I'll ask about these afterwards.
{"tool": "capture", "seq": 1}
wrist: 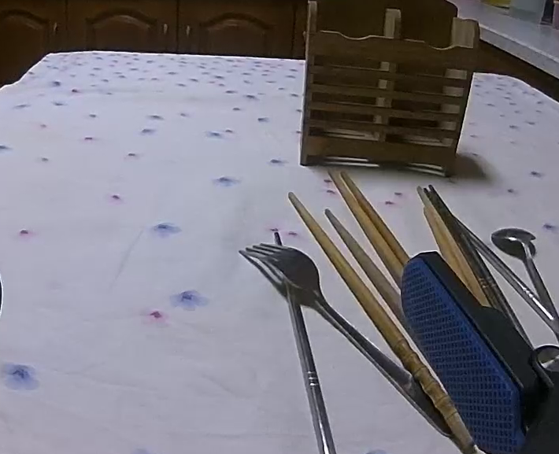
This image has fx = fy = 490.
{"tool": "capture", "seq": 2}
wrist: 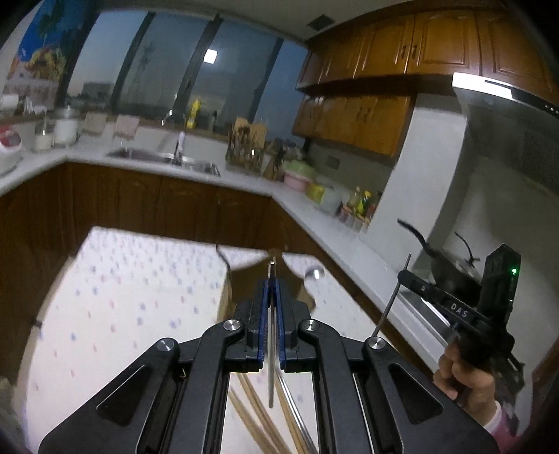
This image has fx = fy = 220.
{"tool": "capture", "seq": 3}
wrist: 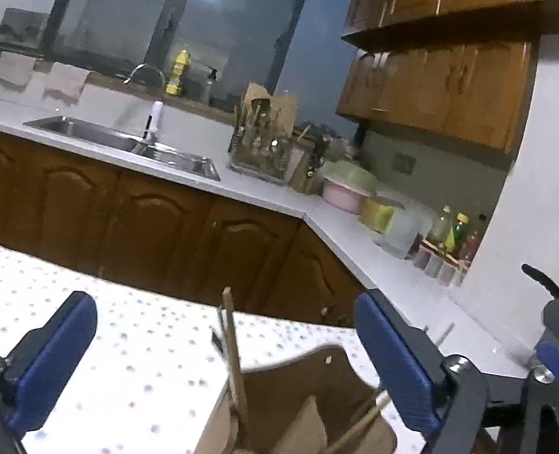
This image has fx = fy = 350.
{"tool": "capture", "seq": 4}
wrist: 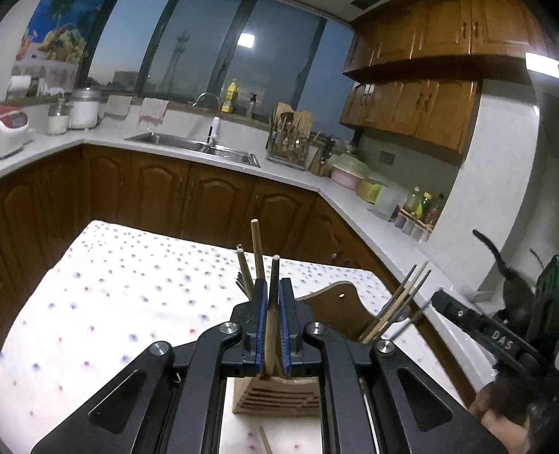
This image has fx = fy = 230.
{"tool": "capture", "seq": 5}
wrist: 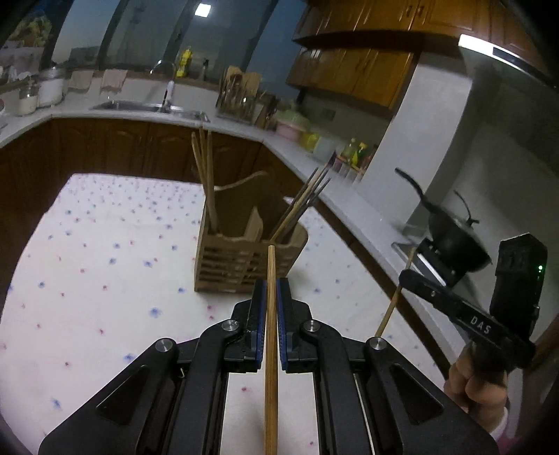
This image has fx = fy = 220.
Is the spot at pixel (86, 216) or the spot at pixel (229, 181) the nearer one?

The spot at pixel (86, 216).

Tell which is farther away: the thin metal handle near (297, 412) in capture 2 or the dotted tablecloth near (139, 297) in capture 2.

The dotted tablecloth.

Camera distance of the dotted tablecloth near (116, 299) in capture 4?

10.8 inches.

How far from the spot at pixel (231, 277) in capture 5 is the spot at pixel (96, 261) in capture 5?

9.2 inches.

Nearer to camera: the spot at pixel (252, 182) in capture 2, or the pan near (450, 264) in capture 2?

The pan near (450, 264) in capture 2.

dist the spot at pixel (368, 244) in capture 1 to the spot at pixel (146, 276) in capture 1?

5.7 inches.

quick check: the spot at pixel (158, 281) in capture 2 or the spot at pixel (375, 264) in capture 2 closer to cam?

The spot at pixel (158, 281) in capture 2.

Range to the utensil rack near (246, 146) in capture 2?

61.9 inches.

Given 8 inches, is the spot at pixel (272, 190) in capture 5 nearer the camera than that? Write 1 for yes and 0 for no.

0

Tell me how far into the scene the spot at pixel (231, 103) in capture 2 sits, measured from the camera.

67.1 inches.

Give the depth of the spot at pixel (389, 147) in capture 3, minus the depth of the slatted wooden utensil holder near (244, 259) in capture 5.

60.4 inches.

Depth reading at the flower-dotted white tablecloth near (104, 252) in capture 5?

11.4 inches.

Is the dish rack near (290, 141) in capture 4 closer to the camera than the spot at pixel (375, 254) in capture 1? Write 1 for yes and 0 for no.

0

